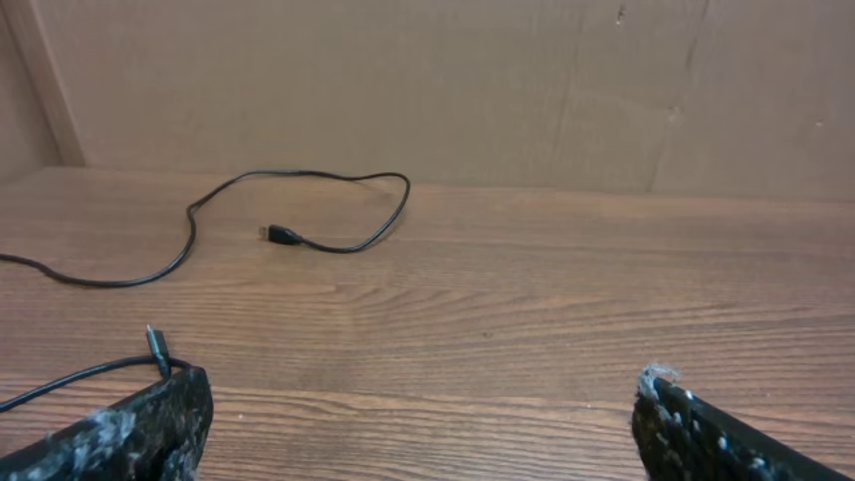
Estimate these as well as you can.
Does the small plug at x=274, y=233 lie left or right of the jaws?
left
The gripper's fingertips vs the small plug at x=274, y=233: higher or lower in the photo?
lower
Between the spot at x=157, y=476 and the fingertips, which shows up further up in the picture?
the fingertips
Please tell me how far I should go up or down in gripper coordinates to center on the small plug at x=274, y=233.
123 mm down
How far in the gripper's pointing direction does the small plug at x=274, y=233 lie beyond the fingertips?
348 mm
